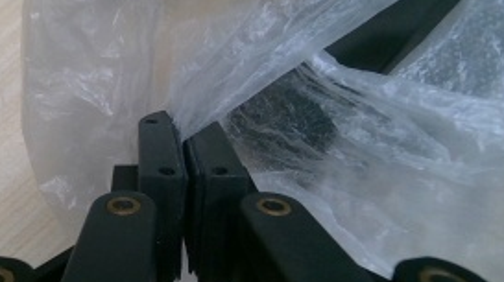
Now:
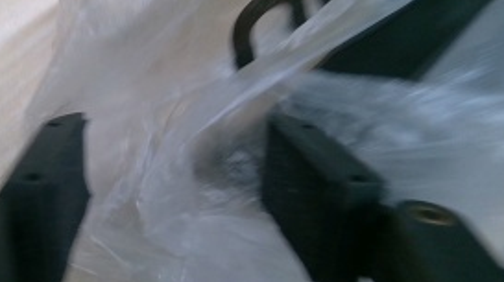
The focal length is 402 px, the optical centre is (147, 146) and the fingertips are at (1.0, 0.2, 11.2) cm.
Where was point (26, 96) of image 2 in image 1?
[10, 45]
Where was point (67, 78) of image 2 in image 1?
[49, 22]
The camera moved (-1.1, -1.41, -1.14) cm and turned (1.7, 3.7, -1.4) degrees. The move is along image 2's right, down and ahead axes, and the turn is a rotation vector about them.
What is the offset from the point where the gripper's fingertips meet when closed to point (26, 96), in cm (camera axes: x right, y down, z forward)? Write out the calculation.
In image 1: (10, 45)
Lens distortion: small
With the camera's turn undone = (10, 45) rotated by (-1.7, -3.7, 1.4) degrees = (-16, 52)
Shift in y = 52 - 96 = -44 px
Pixels from centre = 52 - 146 = -94 px
Depth = (focal length × move down - pixels from centre × move ahead) / shift = (402 × (-1.41) - (-94) × (-1.14)) / (-44) = (-566.82 - 107.16) / (-44) = -673.98 / (-44) = 15.3 cm
Right of the camera = (x - centre x) × depth / focal length = (26 - 147) × 15.3 / 402 = -4.6 cm
Down from the camera = (y - centre y) × depth / focal length = (96 - 146) × 15.3 / 402 = -1.9 cm
From the fingertips = (right, down, depth) - fingertips = (-4.6, -1.9, 15.3) - (1.0, 0.2, 11.2) = (-5.6, -2.1, 4.1) cm
Between the fingers? no
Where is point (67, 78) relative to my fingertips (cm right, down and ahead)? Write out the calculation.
In image 1: (49, 22)
Lens distortion: small
With the camera's turn undone = (49, 22) rotated by (-1.7, -3.7, 1.4) degrees = (25, 30)
Shift in y = 30 - 78 = -48 px
Pixels from centre = 30 - 146 = -116 px
Depth = (focal length × move down - pixels from centre × move ahead) / shift = (402 × (-1.41) - (-116) × (-1.14)) / (-48) = (-566.82 - 132.24) / (-48) = -699.06 / (-48) = 14.6 cm
Right of the camera = (x - centre x) × depth / focal length = (67 - 147) × 14.6 / 402 = -2.9 cm
Down from the camera = (y - centre y) × depth / focal length = (78 - 146) × 14.6 / 402 = -2.5 cm
From the fingertips = (right, down, depth) - fingertips = (-2.9, -2.5, 14.6) - (1.0, 0.2, 11.2) = (-3.9, -2.7, 3.4) cm
Between the fingers? no
